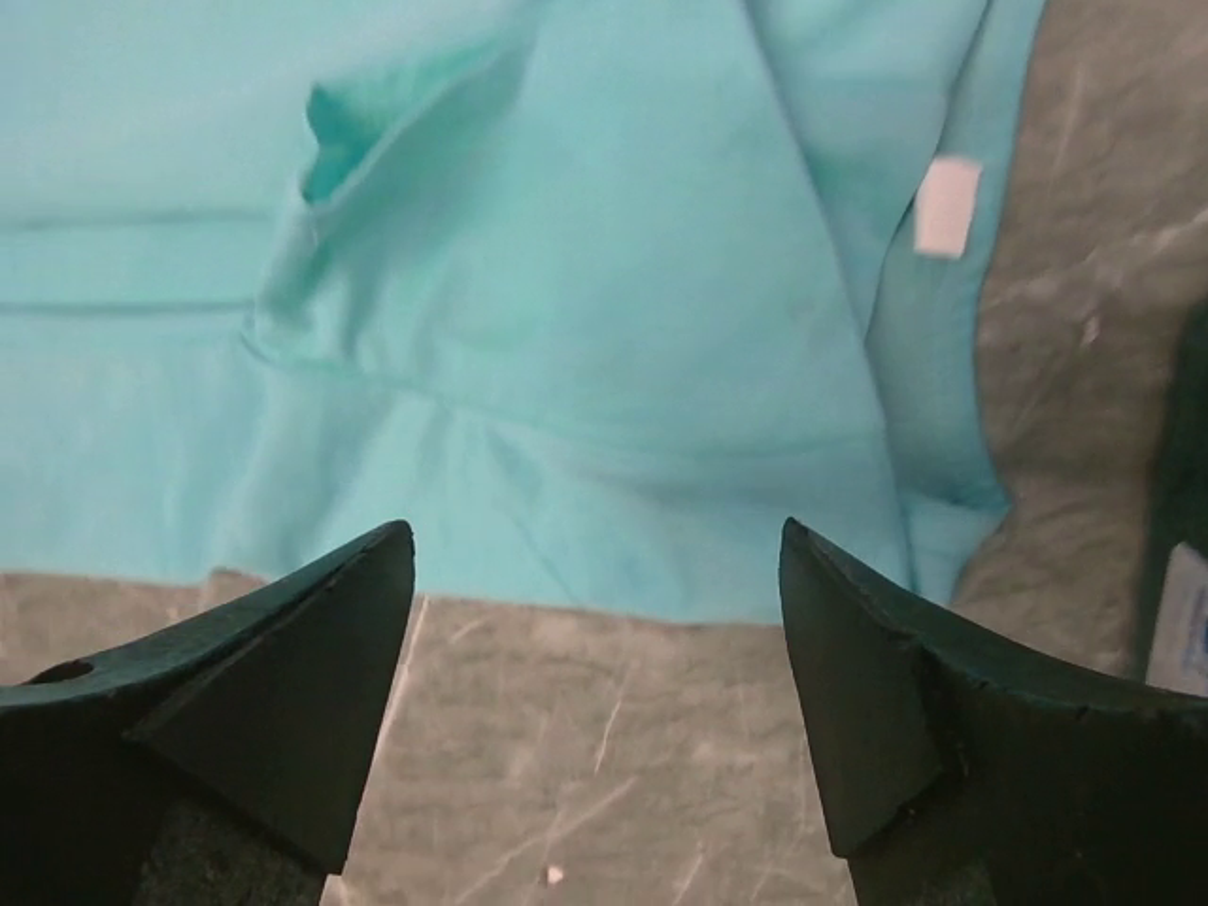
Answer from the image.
Before I do anything, I need to know how wide the white sticker at [946, 202] is. Measure in inches. Return JSON.
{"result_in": 0.6}
How far off is the cloth at [586, 306] from whoever took this picture (inches)? Return JSON.
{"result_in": 9.1}
Give me the longest visible dimension of the white sticker at [946, 202]. Measure in inches. Return JSON.
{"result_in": 1.1}
